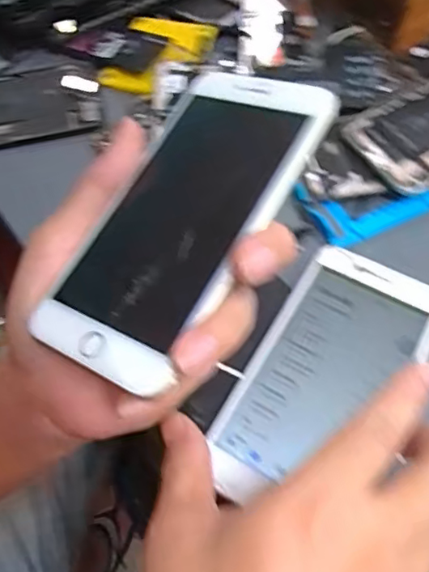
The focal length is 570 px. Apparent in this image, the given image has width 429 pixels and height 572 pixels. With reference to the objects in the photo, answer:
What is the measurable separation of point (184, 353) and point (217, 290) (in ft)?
0.101

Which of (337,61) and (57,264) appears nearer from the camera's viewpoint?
(57,264)

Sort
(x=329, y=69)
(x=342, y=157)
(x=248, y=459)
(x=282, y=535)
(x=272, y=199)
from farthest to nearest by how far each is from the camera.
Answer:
(x=329, y=69)
(x=342, y=157)
(x=248, y=459)
(x=272, y=199)
(x=282, y=535)

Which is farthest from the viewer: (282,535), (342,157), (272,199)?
(342,157)

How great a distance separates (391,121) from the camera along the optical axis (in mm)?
399

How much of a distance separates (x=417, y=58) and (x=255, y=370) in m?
0.303

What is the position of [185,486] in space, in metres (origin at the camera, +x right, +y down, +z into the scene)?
(-0.012, 0.082, 0.236)

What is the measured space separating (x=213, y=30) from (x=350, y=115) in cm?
14.2

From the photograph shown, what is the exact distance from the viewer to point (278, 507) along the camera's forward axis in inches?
8.04

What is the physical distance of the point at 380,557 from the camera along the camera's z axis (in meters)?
0.200

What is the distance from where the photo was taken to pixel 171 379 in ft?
0.693

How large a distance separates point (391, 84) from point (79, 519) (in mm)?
485

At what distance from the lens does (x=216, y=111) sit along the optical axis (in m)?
0.270

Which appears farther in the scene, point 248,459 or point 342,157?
point 342,157

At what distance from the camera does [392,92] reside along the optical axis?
1.361 feet

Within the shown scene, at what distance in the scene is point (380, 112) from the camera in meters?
0.403

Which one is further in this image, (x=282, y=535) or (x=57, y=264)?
(x=57, y=264)

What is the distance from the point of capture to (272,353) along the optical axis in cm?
30.0

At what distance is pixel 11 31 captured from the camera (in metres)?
0.457

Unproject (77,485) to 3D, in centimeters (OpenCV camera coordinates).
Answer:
(-13.4, 19.5, 56.6)

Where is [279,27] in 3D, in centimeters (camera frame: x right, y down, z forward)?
(5.1, -20.3, 44.5)

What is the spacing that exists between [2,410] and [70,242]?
9.4 centimetres

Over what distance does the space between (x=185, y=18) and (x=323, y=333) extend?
1.010 ft
